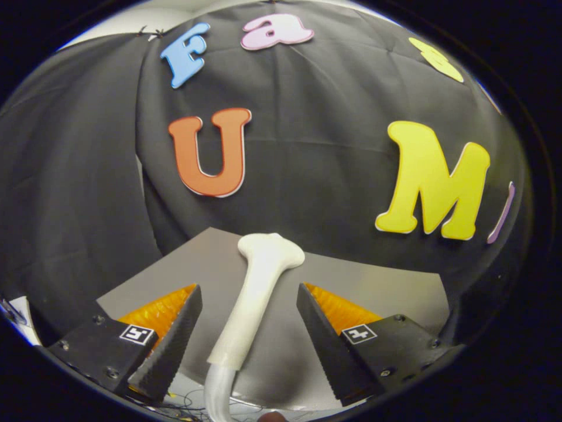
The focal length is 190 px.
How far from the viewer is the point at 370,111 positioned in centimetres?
38.4

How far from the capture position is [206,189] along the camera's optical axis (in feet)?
1.922

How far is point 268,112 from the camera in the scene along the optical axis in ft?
1.511

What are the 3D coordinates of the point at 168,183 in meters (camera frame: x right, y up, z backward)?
(-0.378, 0.112, -0.566)

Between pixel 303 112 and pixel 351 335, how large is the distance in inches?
20.45

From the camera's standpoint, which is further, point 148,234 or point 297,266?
point 148,234

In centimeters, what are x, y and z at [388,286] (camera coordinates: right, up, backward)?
(17.3, -12.8, -24.3)

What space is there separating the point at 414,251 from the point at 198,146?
0.792 metres

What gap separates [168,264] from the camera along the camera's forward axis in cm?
25.6

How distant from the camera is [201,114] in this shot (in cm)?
49.8

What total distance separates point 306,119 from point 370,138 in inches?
6.82

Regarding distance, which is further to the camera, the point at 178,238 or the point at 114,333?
the point at 178,238

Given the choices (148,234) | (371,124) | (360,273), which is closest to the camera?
(360,273)

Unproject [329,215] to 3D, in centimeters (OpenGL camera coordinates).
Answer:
(13.8, -1.5, -53.6)

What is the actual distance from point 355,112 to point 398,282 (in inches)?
17.14

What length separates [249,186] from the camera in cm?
56.4

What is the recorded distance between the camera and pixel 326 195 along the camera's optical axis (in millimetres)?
515

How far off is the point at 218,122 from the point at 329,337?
60.1 centimetres

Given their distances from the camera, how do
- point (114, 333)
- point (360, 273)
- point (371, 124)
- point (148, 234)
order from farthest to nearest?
point (148, 234)
point (371, 124)
point (360, 273)
point (114, 333)

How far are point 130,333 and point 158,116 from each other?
2.340 ft

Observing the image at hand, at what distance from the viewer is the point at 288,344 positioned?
15.6cm

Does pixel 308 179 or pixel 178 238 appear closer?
pixel 308 179

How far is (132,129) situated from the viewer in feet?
1.508
